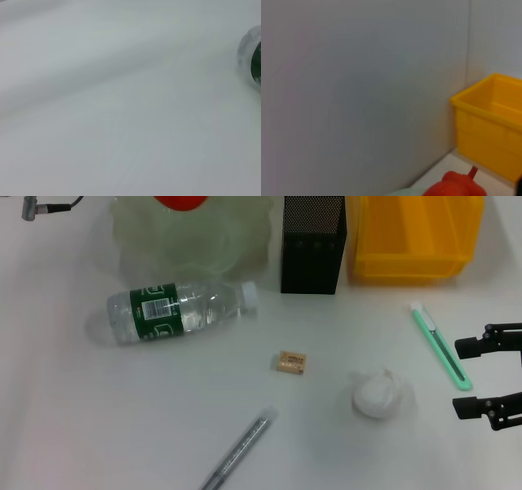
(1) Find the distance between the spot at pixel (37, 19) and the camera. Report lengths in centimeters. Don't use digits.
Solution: Eighty centimetres
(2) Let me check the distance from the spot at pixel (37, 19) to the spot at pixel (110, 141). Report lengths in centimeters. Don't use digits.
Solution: Thirty-four centimetres
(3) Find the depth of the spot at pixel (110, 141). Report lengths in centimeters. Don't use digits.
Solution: Fifty-three centimetres
